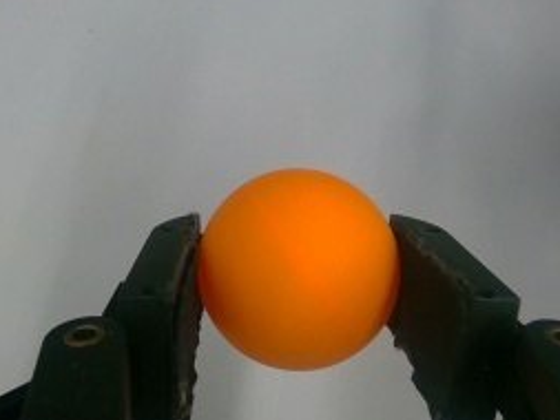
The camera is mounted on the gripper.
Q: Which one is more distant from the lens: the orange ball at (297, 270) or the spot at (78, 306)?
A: spot at (78, 306)
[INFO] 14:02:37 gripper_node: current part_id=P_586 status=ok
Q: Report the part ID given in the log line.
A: P_586
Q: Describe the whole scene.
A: A smooth orange ball is held between two dark gripper fingers that reach in from the lower left and lower right. The fingers have worn, rough-edged inner pads, and round metal-rimmed fittings are visible on the parts behind them. The background is a plain, pale grey surface with soft shading.
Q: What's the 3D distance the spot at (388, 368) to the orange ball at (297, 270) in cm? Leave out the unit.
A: 14.8
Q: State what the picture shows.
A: A dark two-fingered gripper is holding an orange ball in front of a plain light grey background.
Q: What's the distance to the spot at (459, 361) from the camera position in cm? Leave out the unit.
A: 6.6
